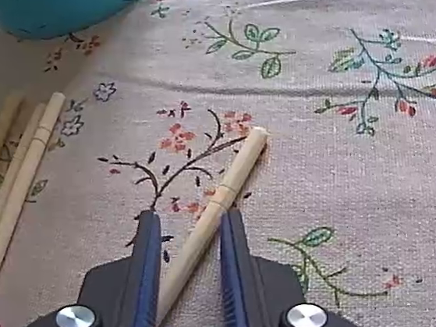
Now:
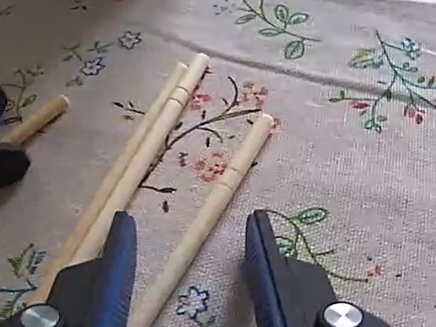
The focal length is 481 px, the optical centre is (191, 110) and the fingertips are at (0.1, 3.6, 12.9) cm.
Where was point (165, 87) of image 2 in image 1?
[147, 133]
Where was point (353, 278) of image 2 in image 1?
[371, 293]
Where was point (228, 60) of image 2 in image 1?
[206, 92]
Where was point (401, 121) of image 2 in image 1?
[393, 117]
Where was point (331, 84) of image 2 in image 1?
[315, 95]
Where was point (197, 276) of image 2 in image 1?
[208, 320]
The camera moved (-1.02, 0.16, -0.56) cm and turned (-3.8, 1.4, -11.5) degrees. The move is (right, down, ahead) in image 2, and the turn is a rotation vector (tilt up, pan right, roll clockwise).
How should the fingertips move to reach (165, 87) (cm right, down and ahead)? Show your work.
In image 1: (147, 133)
Lens distortion: small
Corrected for the turn = (147, 133) rotated by (3.8, -1.4, 11.5) degrees = (135, 91)
Shift in x = 135 − 165 = -30 px
Pixels from centre = 135 − 191 = -56 px
Depth = (focal length × move right − pixels from centre × move ahead) ÷ shift = (481 × (-1.02) − (-56) × (-0.56)) ÷ (-30) = (-490.62 − 31.36) ÷ (-30) = -521.98 ÷ (-30) = 17.4 cm
Right of the camera = (x − centre x) × depth ÷ focal length = (165 − 191) × 17.4 ÷ 481 = -0.9 cm
Down from the camera = (y − centre y) × depth ÷ focal length = (87 − 110) × 17.4 ÷ 481 = -0.8 cm
From the fingertips = (right, down, depth) − fingertips = (-0.9, -0.8, 17.4) − (0.1, 3.6, 12.9) = (-1.0, -4.4, 4.5) cm
Would the fingertips close on that exact spot? no
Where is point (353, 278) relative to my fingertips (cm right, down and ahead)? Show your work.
In image 1: (371, 293)
Lens distortion: large, but it has little effect on this depth
Corrected for the turn = (371, 293) rotated by (3.8, -1.4, 11.5) degrees = (318, 286)
Shift in x = 318 − 353 = -35 px
Pixels from centre = 318 − 191 = 127 px
Depth = (focal length × move right − pixels from centre × move ahead) ÷ shift = (481 × (-1.02) − 127 × (-0.56)) ÷ (-35) = (-490.62 − (-71.12)) ÷ (-35) = -419.5 ÷ (-35) = 12.0 cm
Right of the camera ≈ 4.4 cm
Down from the camera ≈ 4.5 cm
From the fingertips = (right, down, depth) − fingertips = (4.4, 4.5, 12.0) − (0.1, 3.6, 12.9) = (4.3, 0.9, -0.9) cm
Would the fingertips close on that exact spot? maybe
